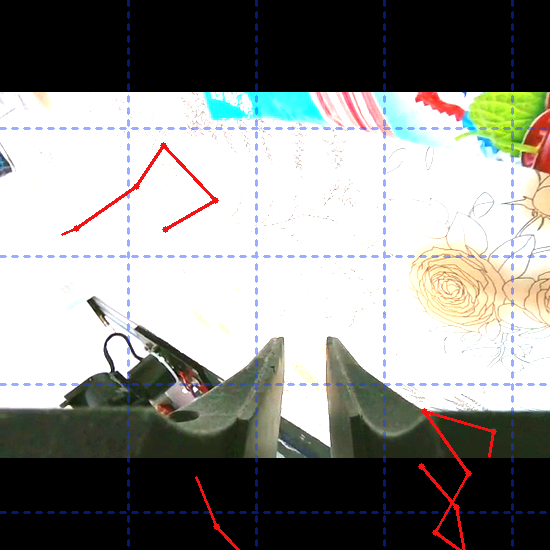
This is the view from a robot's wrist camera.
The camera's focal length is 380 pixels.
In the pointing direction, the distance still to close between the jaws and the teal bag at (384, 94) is 2.9 cm.
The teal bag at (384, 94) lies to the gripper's right.
